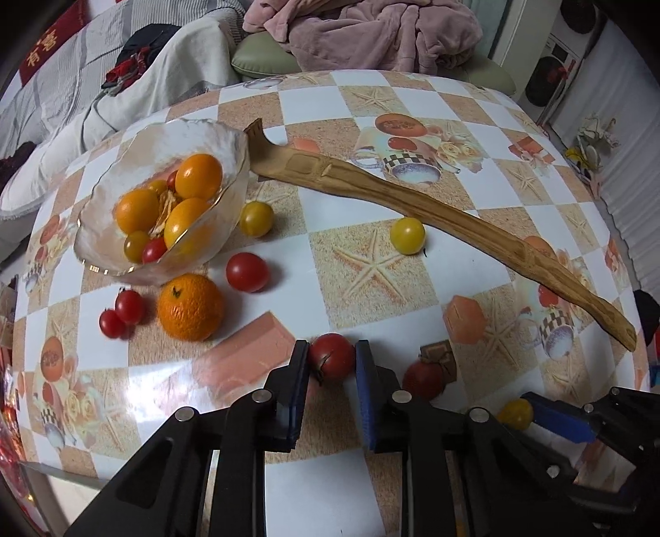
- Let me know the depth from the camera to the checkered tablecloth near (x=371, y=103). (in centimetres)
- 21.7cm.
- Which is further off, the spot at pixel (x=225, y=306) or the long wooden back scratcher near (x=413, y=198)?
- The long wooden back scratcher near (x=413, y=198).
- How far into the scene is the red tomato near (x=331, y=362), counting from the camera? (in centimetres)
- 10.9cm.
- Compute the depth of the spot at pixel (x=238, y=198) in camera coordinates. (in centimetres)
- 12.8cm.
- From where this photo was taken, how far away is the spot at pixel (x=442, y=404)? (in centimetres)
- 12.0cm.
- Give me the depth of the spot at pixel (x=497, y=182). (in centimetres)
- 18.8cm.
